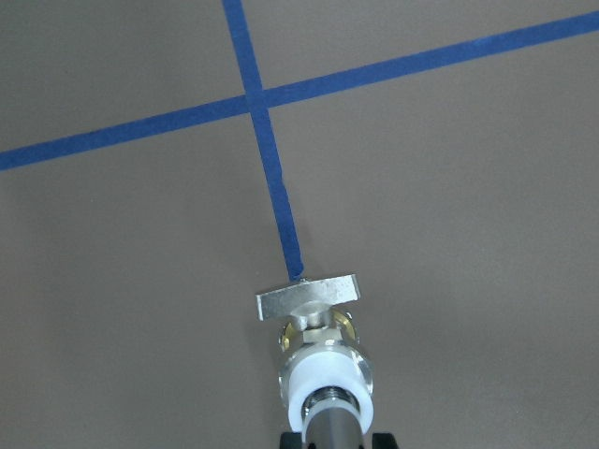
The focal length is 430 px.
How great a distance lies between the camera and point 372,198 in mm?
246

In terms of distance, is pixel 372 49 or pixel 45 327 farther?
pixel 45 327

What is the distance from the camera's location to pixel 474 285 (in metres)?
0.25

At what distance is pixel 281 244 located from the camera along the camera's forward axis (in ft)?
0.82

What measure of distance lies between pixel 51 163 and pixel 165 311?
0.350ft

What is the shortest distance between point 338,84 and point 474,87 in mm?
75

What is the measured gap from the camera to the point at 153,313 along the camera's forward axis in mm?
258

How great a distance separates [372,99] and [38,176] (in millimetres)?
193

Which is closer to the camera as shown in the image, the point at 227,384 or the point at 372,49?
the point at 372,49

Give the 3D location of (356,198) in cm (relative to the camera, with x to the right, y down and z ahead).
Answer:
(3.2, -1.4, 24.6)

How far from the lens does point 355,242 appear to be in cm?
25.1

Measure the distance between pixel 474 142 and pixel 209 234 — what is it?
0.519ft

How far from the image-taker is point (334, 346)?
0.628ft

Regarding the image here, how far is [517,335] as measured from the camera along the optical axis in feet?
0.85

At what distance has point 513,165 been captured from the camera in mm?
242

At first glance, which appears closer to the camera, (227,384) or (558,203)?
(558,203)

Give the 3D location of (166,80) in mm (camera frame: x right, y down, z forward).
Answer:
(-73, -78, 236)
